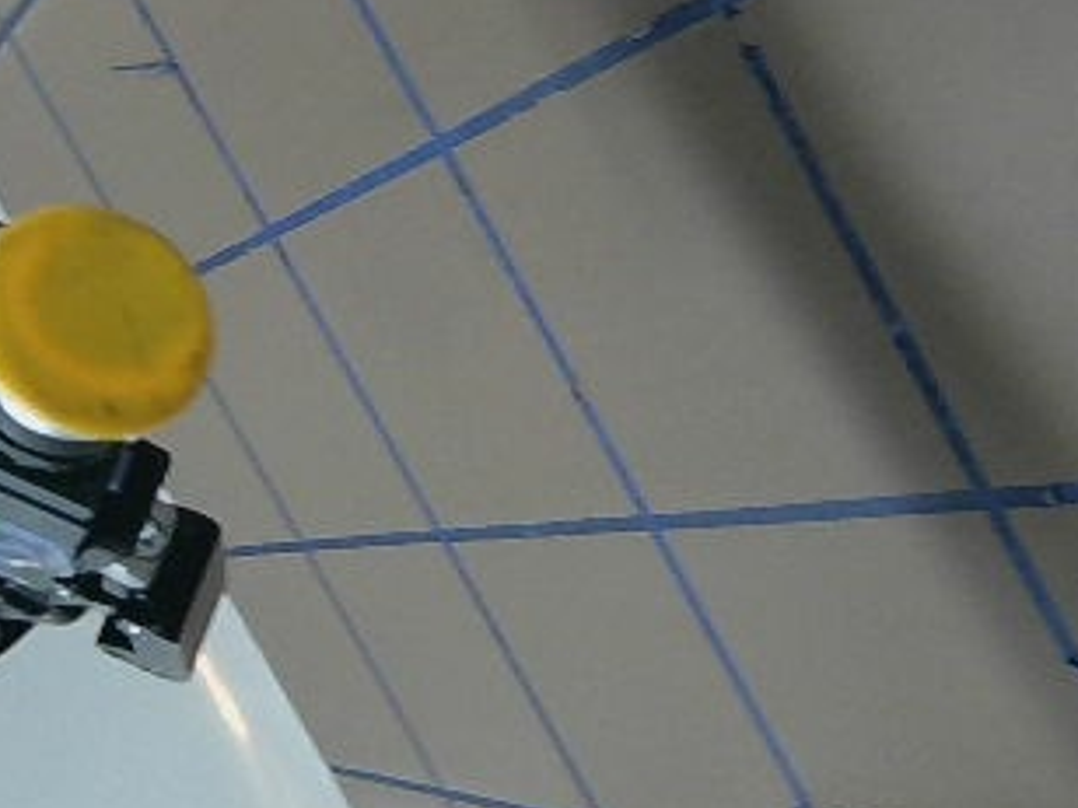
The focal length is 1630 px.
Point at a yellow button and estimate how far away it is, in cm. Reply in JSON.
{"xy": [82, 306], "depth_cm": 27.2}
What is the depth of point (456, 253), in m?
0.925
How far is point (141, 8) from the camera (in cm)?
109.0
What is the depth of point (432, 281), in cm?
95.9
